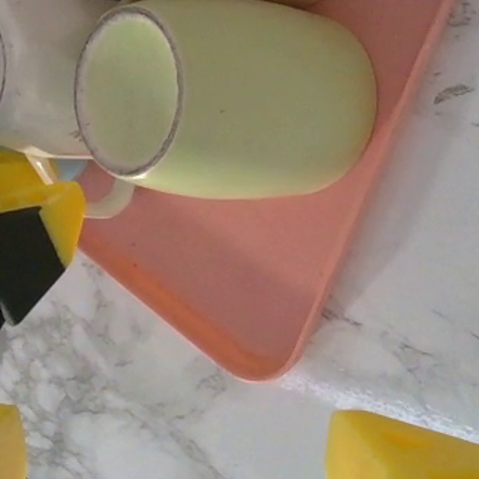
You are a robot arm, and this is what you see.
**Question:** Sliding the white mug at (21, 37) toward the green mug at (210, 94)? Push it right or left, as the camera sees it?
**Answer:** right

**Question:** Relative to the white mug at (21, 37), which way, left or right in the camera view, is the gripper's sideways misalignment?
**Answer:** right

